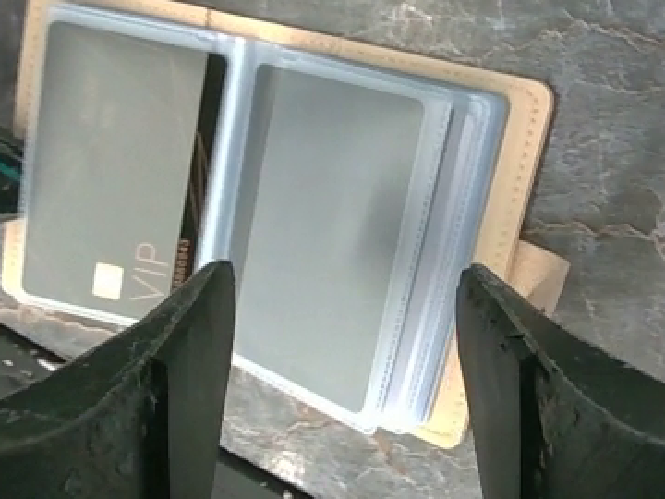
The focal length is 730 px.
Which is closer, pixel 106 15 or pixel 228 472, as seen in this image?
pixel 106 15

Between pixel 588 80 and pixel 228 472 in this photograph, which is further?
pixel 228 472

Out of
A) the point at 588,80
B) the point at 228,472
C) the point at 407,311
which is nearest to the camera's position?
the point at 588,80

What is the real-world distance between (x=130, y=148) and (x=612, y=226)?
0.448ft

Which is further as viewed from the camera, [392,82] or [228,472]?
[228,472]

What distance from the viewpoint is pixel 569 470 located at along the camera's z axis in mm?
79

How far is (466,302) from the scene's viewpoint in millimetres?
145

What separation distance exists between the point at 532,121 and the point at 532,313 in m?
0.079

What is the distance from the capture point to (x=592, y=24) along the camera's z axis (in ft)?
0.563

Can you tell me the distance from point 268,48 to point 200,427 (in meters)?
0.115

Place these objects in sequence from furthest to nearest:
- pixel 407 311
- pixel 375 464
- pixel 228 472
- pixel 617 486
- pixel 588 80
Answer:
pixel 228 472
pixel 375 464
pixel 407 311
pixel 588 80
pixel 617 486

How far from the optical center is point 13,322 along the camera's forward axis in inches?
10.62

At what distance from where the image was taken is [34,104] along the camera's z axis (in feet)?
0.702

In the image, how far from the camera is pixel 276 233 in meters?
0.206

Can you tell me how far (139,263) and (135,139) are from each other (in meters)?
0.038

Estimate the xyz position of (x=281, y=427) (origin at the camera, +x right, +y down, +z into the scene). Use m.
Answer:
(-0.016, 0.056, 0.233)

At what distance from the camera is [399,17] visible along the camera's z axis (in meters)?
0.190

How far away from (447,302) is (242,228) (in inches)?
2.47

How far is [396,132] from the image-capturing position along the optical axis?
185mm

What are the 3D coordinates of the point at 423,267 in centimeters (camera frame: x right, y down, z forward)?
(2.4, 0.4, 19.2)

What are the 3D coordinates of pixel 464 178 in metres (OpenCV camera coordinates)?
(0.034, -0.018, 0.184)

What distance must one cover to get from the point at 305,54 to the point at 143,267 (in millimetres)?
82

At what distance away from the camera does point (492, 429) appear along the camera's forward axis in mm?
120
